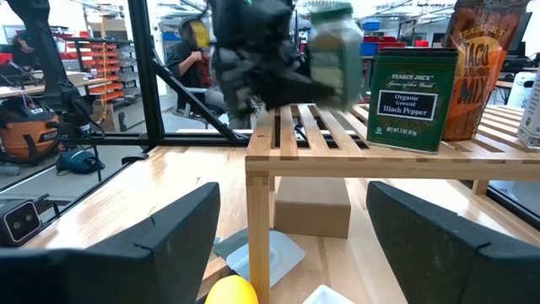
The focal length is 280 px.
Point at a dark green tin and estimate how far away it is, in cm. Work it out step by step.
Position in the image: (413, 73)
Edges: (401, 148), (417, 48)
Size in pixels = √((417 − 401)² + (148 − 48)²) = 101 px
True size ≈ 8.0 cm
Distance from the camera = focal length × true size ÷ size in pixels = 280 × 8.0 ÷ 101 = 22.2 cm
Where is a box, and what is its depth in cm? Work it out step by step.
Position in the image: (312, 198)
Edges: (275, 204), (350, 208)
Size in pixels = √((350 − 275)² + (208 − 204)²) = 75 px
True size ≈ 10.1 cm
Distance from the camera = focal length × true size ÷ size in pixels = 280 × 10.1 ÷ 75 = 37.7 cm
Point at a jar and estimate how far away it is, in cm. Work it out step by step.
Position in the image: (336, 66)
Edges: (310, 56), (359, 56)
Size in pixels = 359 − 310 = 49 px
True size ≈ 4.7 cm
Distance from the camera = focal length × true size ÷ size in pixels = 280 × 4.7 ÷ 49 = 26.9 cm
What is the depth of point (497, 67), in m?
0.25
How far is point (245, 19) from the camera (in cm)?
30.7
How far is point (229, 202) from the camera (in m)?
0.48
